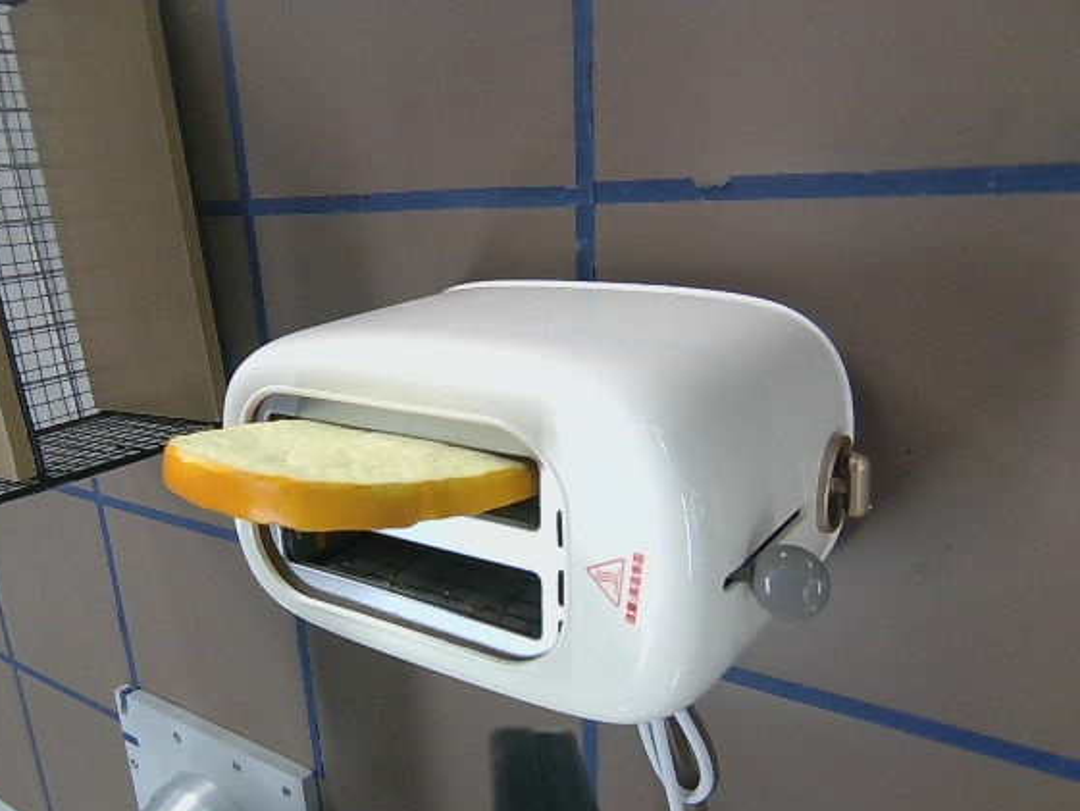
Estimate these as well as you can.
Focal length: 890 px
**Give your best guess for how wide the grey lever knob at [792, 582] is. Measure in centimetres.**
2.3 centimetres

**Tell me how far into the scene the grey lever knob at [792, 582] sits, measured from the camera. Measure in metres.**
0.276 metres

